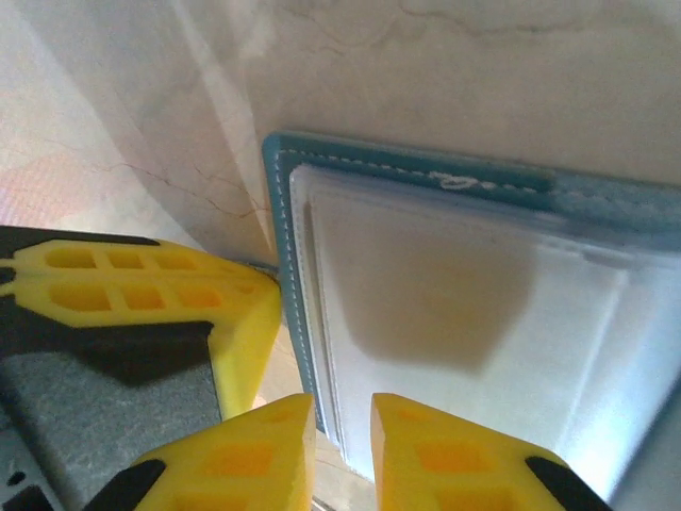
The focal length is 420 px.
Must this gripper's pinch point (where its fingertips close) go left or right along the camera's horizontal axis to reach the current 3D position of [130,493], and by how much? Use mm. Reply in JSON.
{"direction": "left", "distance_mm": 29}

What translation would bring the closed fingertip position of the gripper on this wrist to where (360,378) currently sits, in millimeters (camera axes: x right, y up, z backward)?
(5, 5, -9)

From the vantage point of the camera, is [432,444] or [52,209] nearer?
[432,444]

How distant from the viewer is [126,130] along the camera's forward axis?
0.13m

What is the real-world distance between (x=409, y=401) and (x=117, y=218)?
141 millimetres

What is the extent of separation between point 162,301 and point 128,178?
7.5cm

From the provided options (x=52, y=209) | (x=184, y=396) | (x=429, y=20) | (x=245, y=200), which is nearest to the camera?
(x=429, y=20)

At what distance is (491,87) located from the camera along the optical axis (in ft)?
0.20

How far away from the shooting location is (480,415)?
0.08 metres

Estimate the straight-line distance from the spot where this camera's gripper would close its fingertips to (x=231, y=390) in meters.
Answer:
0.03

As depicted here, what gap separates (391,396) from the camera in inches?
3.38

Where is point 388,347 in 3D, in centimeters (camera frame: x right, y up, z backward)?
(1.1, -1.9, -9.0)

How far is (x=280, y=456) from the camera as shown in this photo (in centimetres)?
6.4

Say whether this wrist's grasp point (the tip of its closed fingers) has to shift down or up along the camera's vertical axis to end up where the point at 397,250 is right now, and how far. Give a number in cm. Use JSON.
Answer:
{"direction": "up", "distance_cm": 3.6}

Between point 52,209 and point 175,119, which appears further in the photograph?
point 52,209

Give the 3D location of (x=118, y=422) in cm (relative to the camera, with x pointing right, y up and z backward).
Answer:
(-4.1, -3.1, -7.9)

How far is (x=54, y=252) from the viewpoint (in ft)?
0.31

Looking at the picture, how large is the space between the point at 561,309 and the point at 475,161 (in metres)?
0.03

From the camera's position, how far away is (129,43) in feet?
0.35

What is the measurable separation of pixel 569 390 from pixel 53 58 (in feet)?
0.55

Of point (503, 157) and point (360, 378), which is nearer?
point (503, 157)

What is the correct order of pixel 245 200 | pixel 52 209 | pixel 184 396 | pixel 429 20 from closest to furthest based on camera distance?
pixel 429 20 → pixel 184 396 → pixel 245 200 → pixel 52 209

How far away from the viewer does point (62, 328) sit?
0.235 ft

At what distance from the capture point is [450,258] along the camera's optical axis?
0.07 m

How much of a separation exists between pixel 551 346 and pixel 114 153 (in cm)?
14.3

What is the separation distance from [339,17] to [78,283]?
72mm

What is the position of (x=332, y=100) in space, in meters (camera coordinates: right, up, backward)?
(-0.001, 0.030, -0.080)
